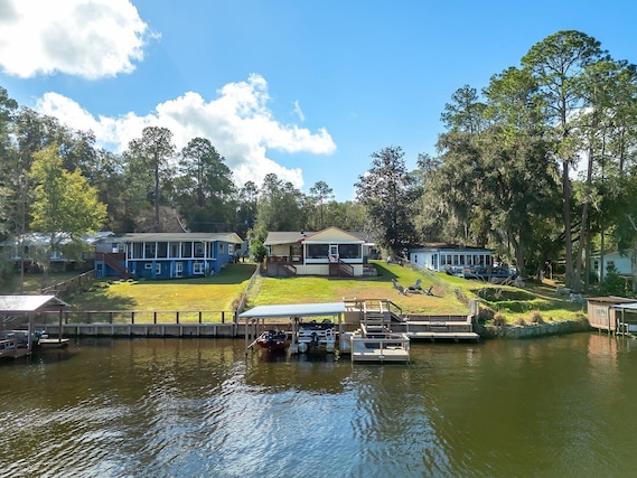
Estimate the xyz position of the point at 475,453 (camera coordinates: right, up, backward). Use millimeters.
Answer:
(4115, -5639, -10944)

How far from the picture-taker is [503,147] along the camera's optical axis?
37.1 meters

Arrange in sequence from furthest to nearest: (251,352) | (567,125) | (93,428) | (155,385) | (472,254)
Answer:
(472,254), (567,125), (251,352), (155,385), (93,428)

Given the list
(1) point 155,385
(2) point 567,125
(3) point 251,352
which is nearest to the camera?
(1) point 155,385

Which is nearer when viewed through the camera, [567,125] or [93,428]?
[93,428]

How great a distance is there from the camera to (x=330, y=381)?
687 inches

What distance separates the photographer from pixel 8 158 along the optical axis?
4469cm

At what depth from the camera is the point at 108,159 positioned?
59.1 meters

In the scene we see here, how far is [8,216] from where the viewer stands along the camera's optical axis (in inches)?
1396

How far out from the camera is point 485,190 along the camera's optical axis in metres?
38.1

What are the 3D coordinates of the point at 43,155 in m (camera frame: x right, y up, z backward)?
(-22.35, 6.82, -34.81)

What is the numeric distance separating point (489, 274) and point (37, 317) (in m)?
36.2

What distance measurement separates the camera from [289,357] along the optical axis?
70.4 feet

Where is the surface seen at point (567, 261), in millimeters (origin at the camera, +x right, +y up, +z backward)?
(21568, -1947, -35988)

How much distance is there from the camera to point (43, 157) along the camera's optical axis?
34.6 meters

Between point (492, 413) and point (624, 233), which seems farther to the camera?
point (624, 233)

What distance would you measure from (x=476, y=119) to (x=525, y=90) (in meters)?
15.2

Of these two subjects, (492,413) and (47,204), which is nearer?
(492,413)

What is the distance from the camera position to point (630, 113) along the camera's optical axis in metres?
30.7

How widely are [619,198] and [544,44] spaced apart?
14.3 m

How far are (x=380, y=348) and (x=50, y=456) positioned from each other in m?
14.2

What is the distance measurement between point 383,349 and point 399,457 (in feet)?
33.4

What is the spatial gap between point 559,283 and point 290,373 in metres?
35.2
